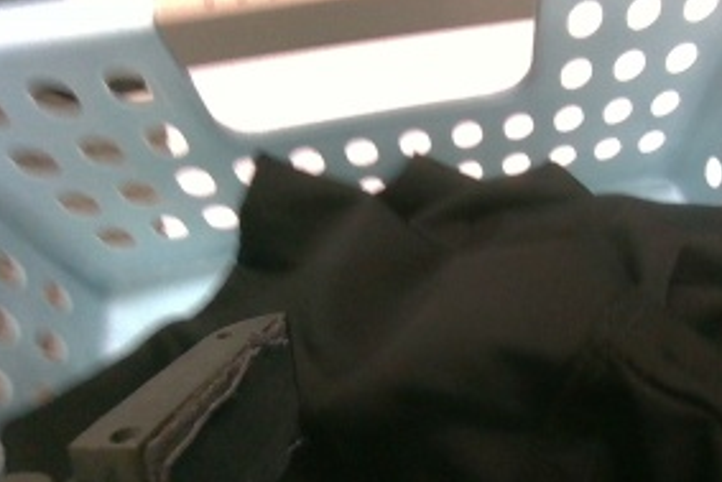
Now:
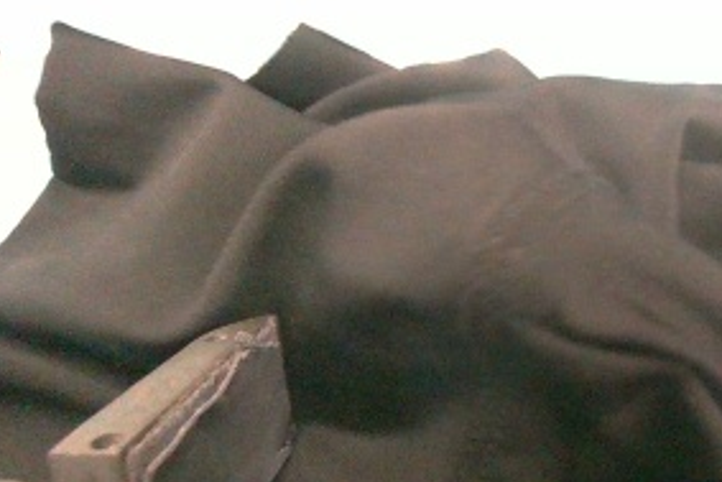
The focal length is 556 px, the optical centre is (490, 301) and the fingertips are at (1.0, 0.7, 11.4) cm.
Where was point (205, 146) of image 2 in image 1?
[344, 242]
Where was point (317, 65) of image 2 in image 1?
[426, 181]
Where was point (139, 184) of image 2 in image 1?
[296, 268]
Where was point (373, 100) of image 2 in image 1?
[463, 208]
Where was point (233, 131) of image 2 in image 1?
[364, 232]
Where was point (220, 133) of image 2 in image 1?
[355, 233]
